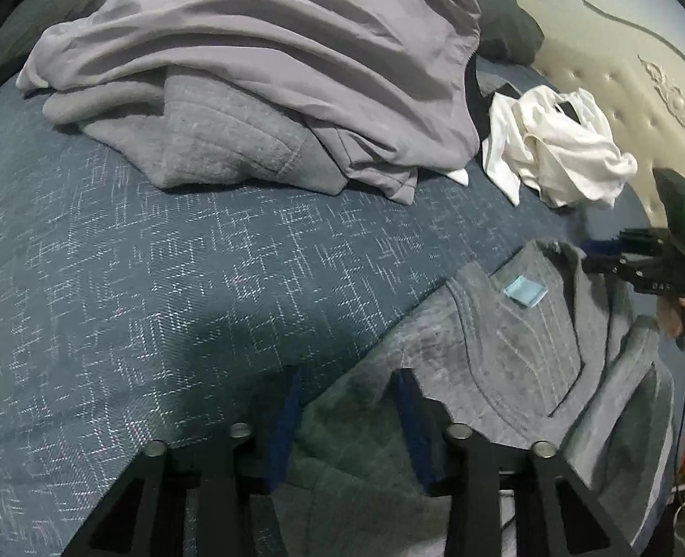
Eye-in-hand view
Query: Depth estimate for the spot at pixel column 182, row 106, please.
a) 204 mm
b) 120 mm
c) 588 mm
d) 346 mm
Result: b
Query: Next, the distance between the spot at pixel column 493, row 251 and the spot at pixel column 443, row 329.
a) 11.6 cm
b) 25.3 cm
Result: a
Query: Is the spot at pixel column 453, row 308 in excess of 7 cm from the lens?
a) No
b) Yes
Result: b
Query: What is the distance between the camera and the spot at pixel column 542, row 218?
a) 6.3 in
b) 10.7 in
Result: b
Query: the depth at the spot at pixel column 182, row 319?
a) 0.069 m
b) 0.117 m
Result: b
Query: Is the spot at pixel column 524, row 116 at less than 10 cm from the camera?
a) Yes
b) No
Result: b
